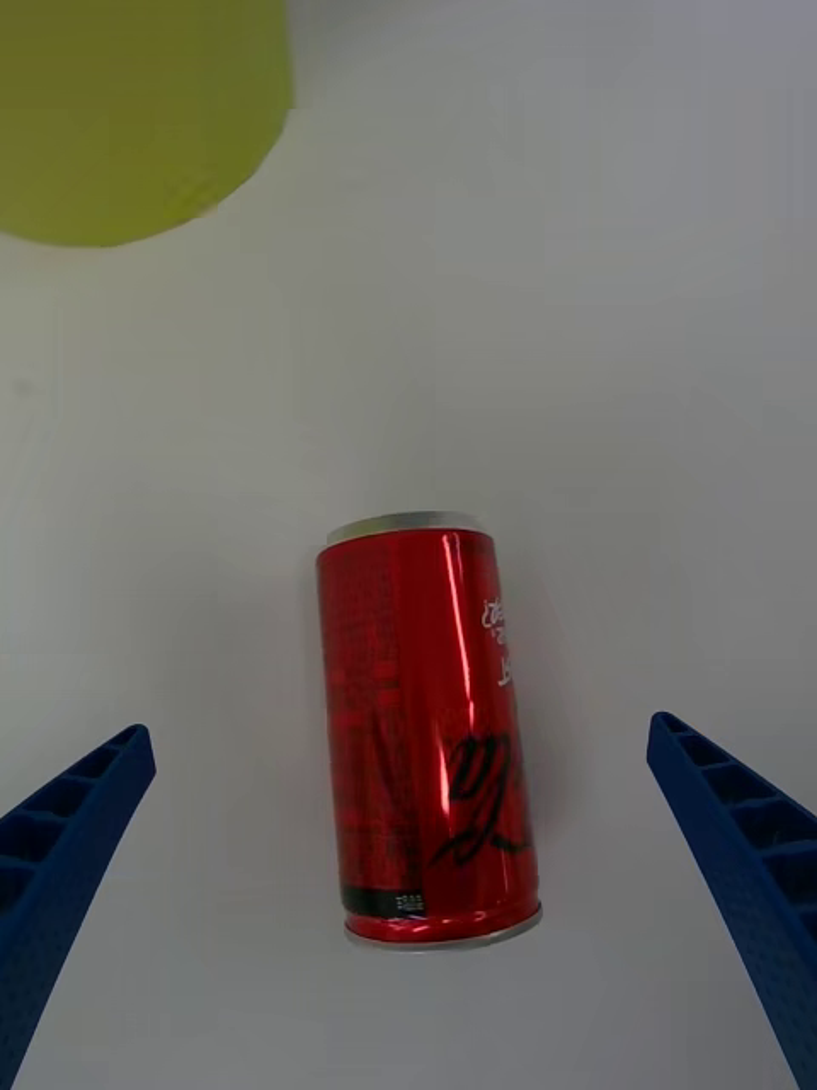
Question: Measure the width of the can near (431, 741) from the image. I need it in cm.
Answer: 5.0 cm

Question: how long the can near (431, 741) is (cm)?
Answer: 10.4 cm

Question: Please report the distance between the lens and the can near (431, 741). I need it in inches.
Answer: 6.4 in

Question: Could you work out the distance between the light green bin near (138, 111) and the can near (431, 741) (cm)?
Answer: 20.8 cm

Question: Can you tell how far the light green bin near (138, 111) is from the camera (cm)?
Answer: 20.6 cm

